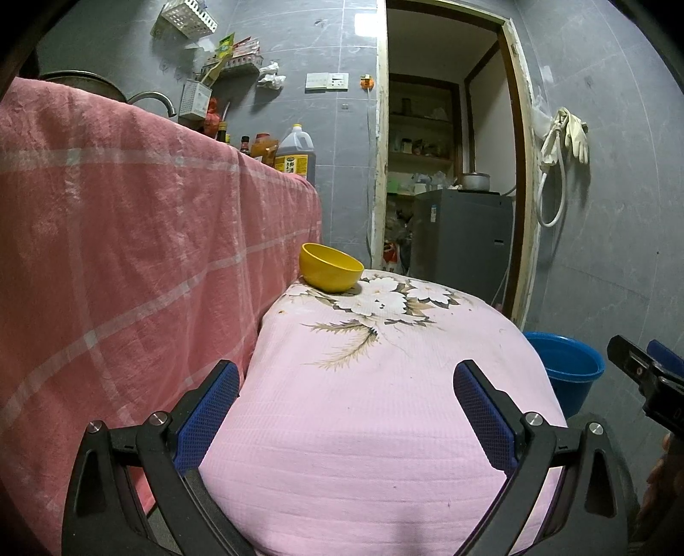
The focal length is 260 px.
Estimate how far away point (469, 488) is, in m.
0.134
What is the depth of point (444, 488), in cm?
13.7
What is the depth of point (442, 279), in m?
1.375
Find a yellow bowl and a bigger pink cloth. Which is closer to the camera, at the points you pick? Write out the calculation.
Yellow bowl: pixel (328, 269), depth ≈ 48.9 cm
Bigger pink cloth: pixel (148, 244), depth ≈ 14.5 cm
Depths: 14.5 < 48.9
Closer to the camera: bigger pink cloth
